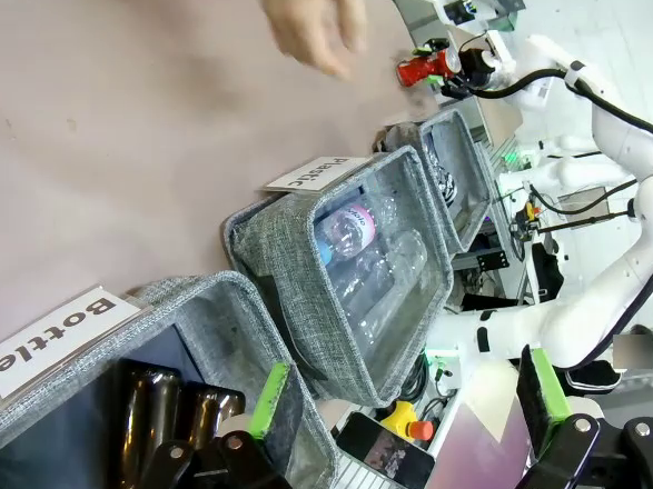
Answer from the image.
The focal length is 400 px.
Tell me the distance between the surface at (570,466) and the surface at (240,30). Tell me briefly.

Around 0.521m.

depth from camera for the surface at (240,30)
Tell me briefly.

Its depth is about 0.449m.

What distance separates the surface at (356,143) from the camera? Tell me briefly.

The camera is 0.607m from the surface at (356,143).

Compare the depth of the surface at (378,228) and the surface at (176,287). Which is farther? Tell me briefly.

It would be the surface at (378,228).

From the camera, how far is the surface at (155,206)? Tell me briefly.

That's 0.334m.

